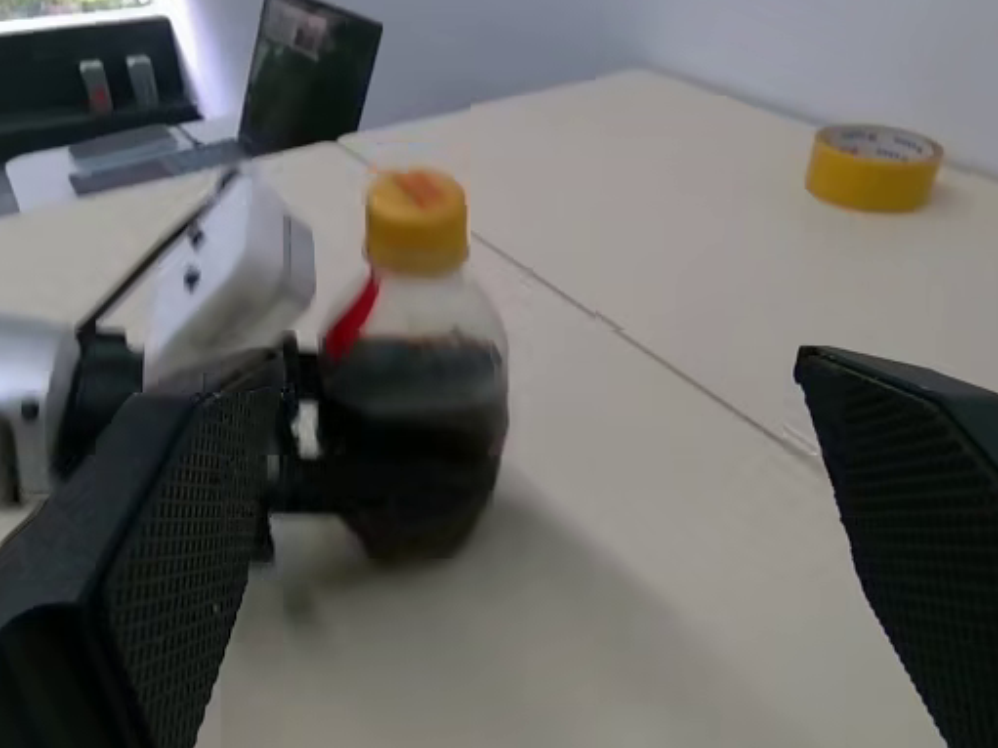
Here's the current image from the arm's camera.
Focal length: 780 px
the yellow cap near [416, 209] width, estimated	2.9 cm
the yellow cap near [416, 209] camera depth	22.6 cm
